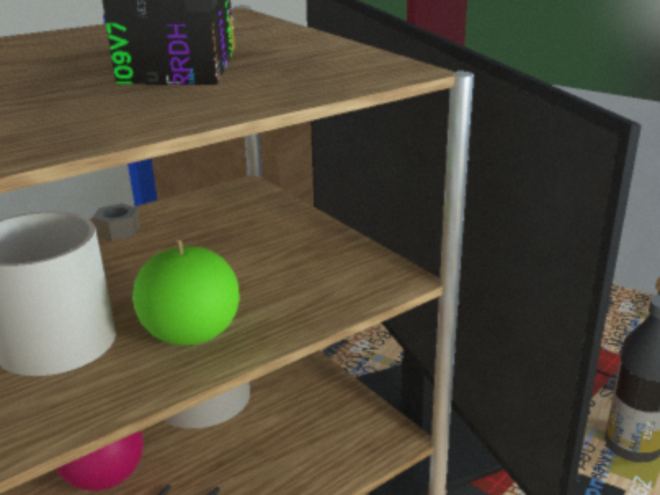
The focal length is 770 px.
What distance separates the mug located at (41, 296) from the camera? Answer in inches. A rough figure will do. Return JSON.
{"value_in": 18}
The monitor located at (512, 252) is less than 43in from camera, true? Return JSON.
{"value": true}
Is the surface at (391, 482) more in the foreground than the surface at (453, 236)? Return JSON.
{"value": false}
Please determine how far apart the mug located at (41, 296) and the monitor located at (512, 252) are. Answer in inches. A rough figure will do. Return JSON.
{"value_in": 14}
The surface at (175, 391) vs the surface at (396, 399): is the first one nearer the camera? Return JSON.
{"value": true}
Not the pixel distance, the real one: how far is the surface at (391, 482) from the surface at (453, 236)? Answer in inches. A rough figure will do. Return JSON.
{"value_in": 15}
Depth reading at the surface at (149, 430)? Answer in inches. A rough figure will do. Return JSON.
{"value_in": 27}
